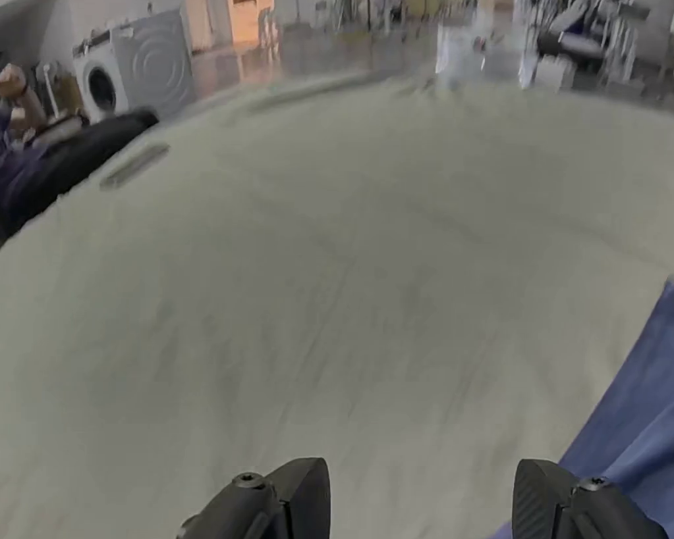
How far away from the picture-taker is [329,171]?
49.8 cm

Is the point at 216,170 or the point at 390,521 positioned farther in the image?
the point at 216,170

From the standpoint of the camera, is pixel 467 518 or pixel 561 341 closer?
pixel 467 518

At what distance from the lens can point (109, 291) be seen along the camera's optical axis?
0.39m

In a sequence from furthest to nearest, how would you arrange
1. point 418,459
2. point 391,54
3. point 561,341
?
1. point 391,54
2. point 561,341
3. point 418,459

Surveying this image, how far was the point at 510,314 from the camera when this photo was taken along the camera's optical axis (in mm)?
273

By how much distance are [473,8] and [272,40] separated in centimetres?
330.4

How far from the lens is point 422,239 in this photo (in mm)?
360

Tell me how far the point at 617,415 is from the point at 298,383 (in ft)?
0.74

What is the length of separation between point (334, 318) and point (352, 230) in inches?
4.67

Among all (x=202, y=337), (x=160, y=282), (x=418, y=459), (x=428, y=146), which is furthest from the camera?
(x=428, y=146)

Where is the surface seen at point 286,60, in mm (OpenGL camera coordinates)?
(-729, 2560, -4220)

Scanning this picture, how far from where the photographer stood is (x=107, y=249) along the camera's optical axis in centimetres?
45.8

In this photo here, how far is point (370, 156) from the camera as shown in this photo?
20.46 inches

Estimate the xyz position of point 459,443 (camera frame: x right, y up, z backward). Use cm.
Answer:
(7.2, -10.7, -20.5)

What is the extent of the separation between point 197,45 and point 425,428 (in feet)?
25.26

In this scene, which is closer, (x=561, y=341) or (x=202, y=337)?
(x=561, y=341)

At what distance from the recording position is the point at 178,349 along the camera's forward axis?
0.992ft

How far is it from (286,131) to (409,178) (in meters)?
0.29

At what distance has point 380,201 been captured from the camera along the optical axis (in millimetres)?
425

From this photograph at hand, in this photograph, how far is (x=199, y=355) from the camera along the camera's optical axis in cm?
29.3

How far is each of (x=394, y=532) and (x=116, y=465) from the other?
0.20 m

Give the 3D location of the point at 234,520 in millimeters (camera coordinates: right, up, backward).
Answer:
(-25, -53, -69)
